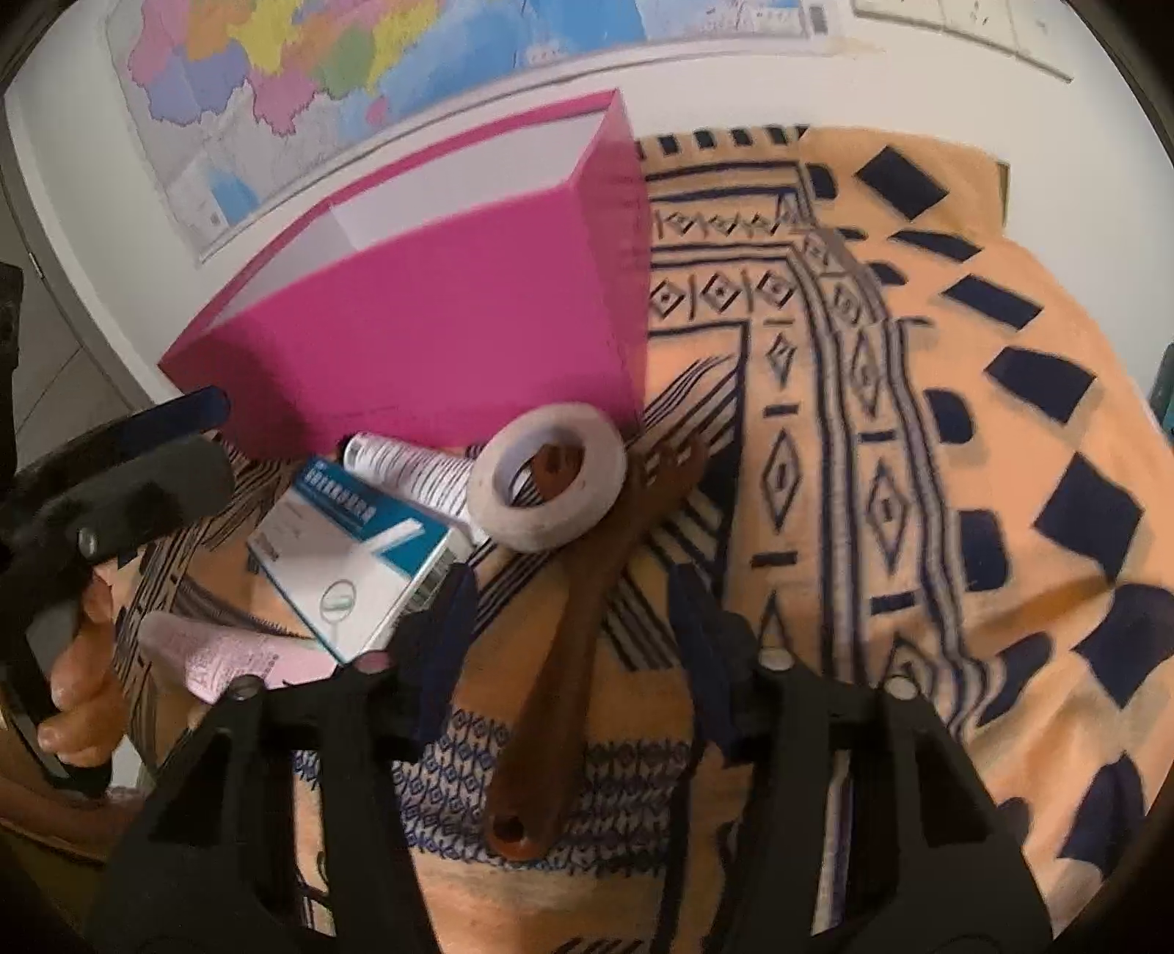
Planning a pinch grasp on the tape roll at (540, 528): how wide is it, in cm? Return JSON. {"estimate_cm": 5.8}
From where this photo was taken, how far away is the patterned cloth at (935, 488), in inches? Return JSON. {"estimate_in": 4.9}
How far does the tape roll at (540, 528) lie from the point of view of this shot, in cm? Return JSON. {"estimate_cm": 14.3}
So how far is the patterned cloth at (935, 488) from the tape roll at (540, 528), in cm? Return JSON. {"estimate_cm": 14.4}
